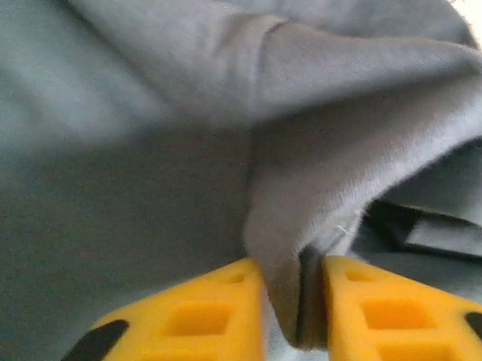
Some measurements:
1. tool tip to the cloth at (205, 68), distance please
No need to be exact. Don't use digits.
Eight centimetres
